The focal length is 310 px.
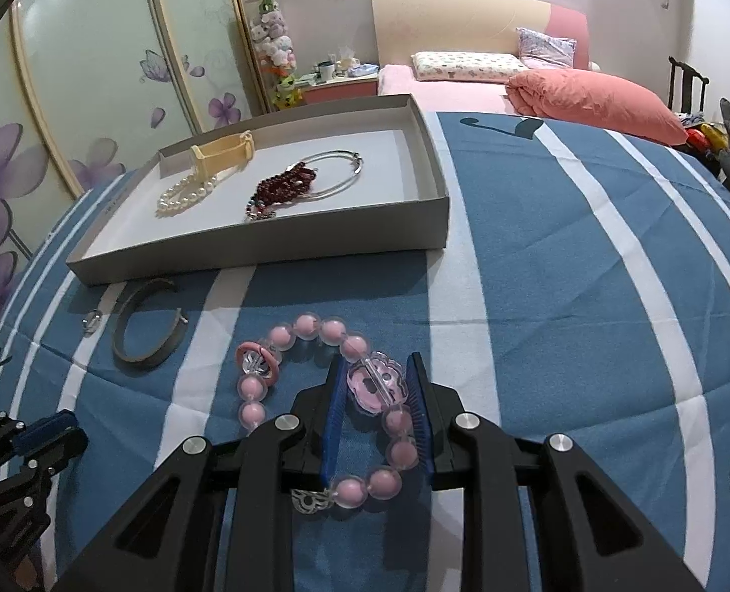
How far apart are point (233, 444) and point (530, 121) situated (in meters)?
0.390

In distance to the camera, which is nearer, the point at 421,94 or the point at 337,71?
the point at 421,94

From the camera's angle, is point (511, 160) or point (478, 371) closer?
point (478, 371)

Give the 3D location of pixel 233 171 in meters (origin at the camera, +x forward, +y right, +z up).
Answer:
(0.276, -0.134, 0.124)

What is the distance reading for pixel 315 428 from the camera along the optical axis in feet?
0.251

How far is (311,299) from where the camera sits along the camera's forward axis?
162 millimetres

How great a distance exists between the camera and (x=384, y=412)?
0.383ft

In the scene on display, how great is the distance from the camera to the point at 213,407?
12.9 centimetres

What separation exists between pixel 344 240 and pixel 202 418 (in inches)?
4.64

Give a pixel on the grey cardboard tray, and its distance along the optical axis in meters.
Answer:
[256, 248], 0.169 meters

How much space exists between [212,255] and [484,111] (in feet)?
4.051

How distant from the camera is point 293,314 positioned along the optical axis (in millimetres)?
157

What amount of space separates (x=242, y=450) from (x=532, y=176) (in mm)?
254

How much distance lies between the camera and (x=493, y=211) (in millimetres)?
186

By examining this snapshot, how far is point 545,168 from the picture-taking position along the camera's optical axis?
21.4cm

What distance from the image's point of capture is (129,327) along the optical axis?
16.9cm

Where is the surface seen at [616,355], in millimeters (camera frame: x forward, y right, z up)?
(112, 122, -30)

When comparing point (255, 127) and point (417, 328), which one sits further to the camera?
point (255, 127)

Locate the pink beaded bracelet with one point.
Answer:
[355,346]
